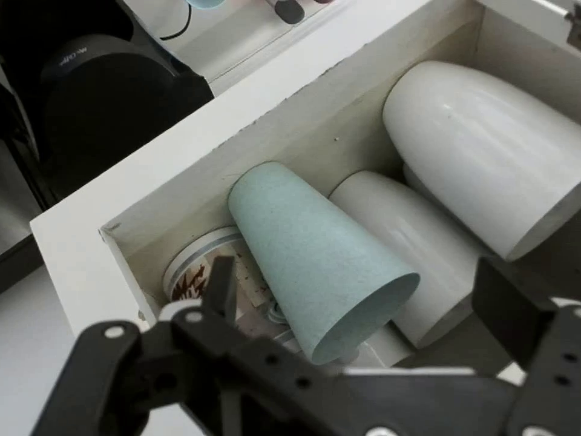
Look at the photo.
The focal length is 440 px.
Distance of the spot at (x=573, y=110) from camera < 23 centimeters?
Nope
At which pixel can you see a round patterned container, and how far away, in cm?
(x=190, y=275), 32.7 centimeters
